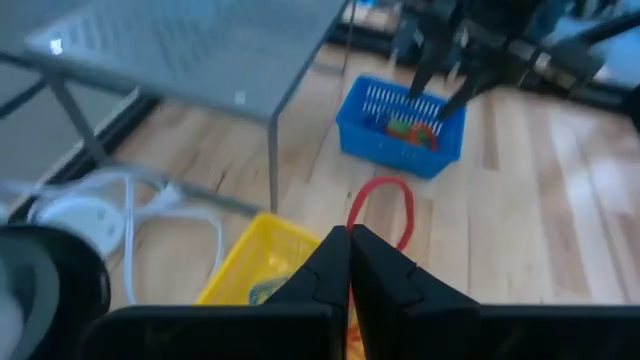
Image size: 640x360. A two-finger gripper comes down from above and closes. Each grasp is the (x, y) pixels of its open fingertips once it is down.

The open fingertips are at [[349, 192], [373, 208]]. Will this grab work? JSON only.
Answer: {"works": true}

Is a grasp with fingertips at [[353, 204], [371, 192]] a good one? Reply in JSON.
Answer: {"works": false, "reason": "too_narrow"}

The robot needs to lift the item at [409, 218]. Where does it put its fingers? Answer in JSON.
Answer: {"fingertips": [[347, 195], [374, 204]]}

